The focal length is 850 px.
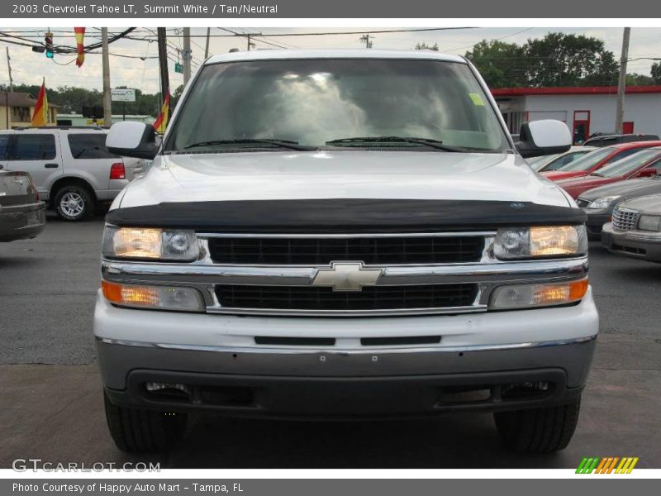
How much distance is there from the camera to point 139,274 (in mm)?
3432

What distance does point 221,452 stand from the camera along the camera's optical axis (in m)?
4.17

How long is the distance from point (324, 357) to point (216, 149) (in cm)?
172

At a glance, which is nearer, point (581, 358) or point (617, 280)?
point (581, 358)

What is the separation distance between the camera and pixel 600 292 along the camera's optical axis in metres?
9.02

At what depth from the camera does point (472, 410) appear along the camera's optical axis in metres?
3.43

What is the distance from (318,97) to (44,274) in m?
6.62

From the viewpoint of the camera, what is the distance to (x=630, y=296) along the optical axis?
8805mm

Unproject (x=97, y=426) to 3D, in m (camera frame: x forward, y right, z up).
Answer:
(4.54, -1.24, -0.95)

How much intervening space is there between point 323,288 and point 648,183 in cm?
968

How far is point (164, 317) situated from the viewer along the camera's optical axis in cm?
338

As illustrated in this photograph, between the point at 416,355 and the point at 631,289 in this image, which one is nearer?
the point at 416,355

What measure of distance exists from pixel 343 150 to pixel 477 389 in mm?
1587

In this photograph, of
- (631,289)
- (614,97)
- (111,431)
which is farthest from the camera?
(614,97)

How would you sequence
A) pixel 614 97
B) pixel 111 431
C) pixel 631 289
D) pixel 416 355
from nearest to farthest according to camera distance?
pixel 416 355 < pixel 111 431 < pixel 631 289 < pixel 614 97

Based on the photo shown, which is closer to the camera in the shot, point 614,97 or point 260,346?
point 260,346

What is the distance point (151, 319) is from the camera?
3379 mm

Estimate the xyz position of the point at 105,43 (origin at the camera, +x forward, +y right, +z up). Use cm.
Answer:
(3005, -792, 719)

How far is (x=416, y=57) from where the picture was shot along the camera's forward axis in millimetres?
5281

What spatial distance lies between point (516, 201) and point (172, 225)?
140cm

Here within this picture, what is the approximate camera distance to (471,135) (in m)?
4.76

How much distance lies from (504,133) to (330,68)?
3.62ft

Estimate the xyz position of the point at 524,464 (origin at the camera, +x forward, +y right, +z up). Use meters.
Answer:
(3.99, 0.91, -1.01)
